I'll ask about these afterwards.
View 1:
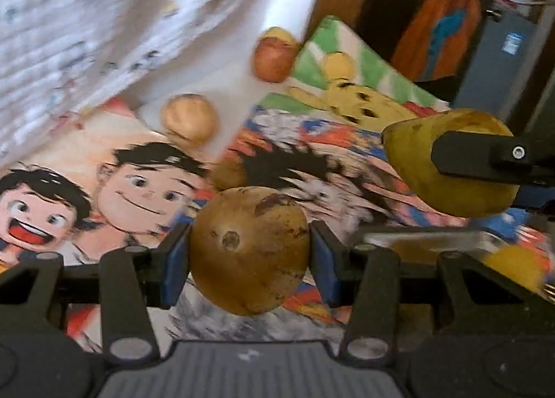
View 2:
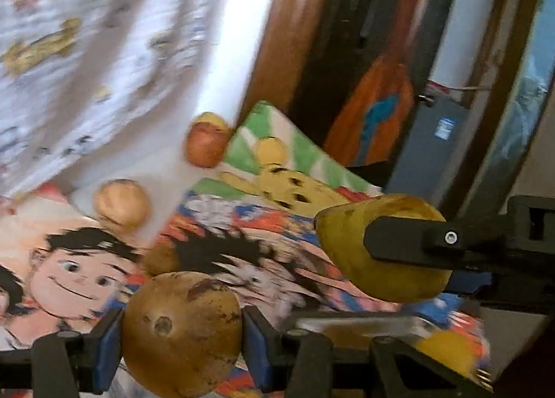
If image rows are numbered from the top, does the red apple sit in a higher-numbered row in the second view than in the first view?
yes
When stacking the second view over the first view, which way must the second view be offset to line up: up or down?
up
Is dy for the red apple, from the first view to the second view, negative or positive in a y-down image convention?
positive
